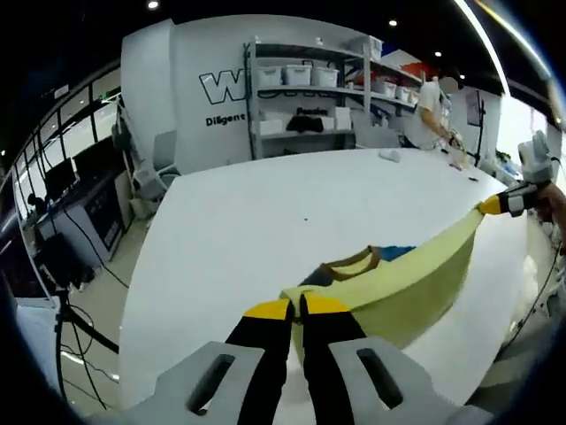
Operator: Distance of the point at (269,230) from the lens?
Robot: Roughly 46.9 centimetres.
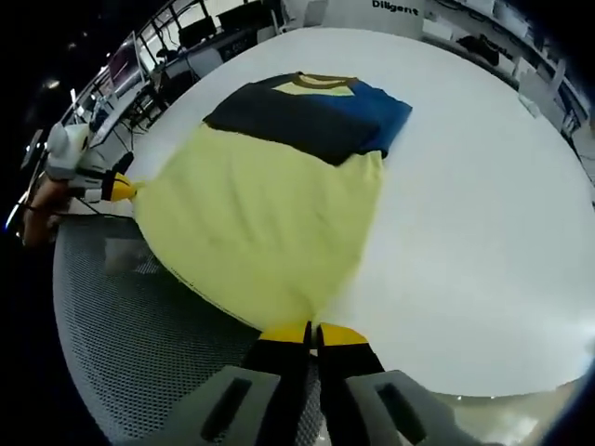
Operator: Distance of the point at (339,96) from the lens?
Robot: Roughly 26.7 centimetres.
